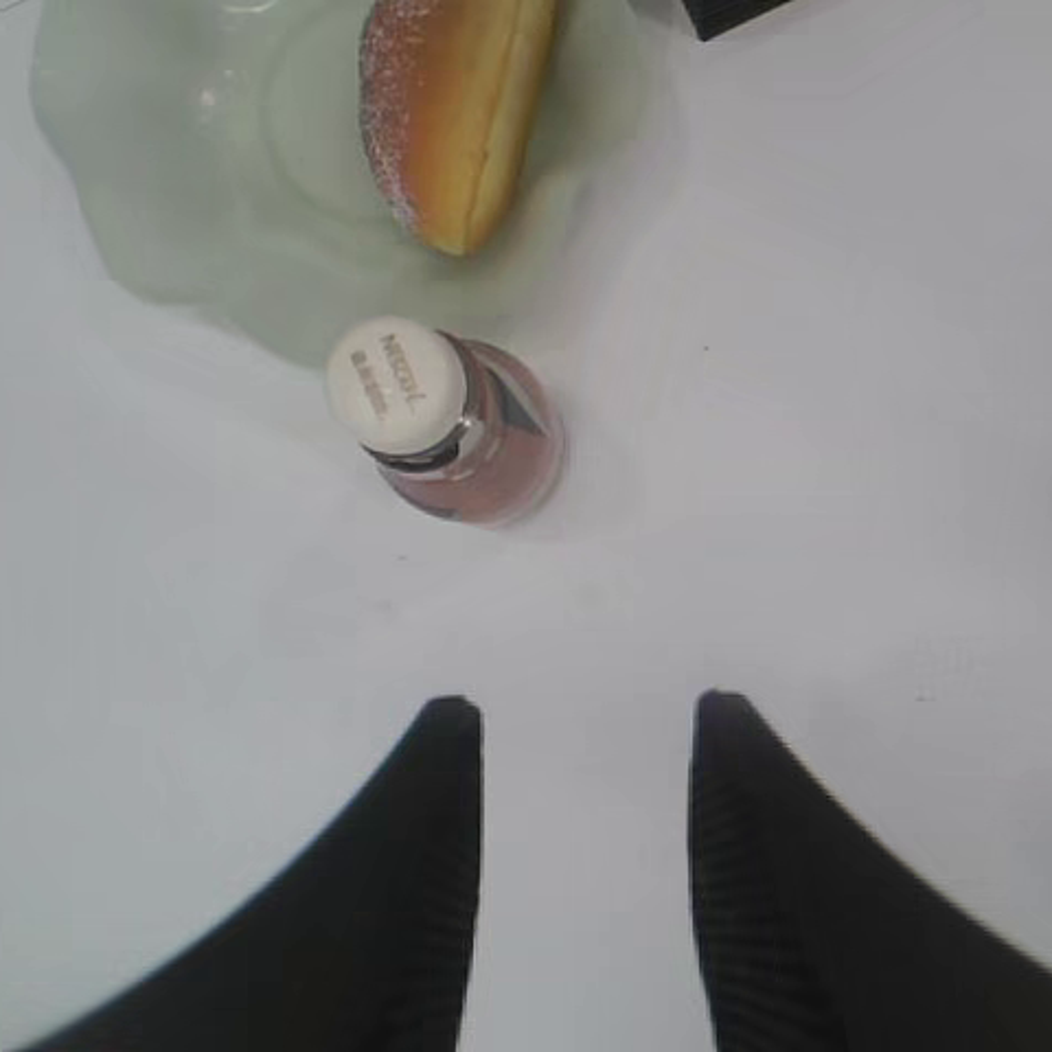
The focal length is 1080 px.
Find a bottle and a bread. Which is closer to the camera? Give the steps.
Bottle: at (459, 426), depth ~ 26.6 cm
Bread: at (448, 66), depth ~ 36.0 cm
Comparison: 26.6 < 36.0
Closer to the camera: bottle
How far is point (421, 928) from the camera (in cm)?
8.1
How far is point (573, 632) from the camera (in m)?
0.406
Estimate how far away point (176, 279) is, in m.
0.380
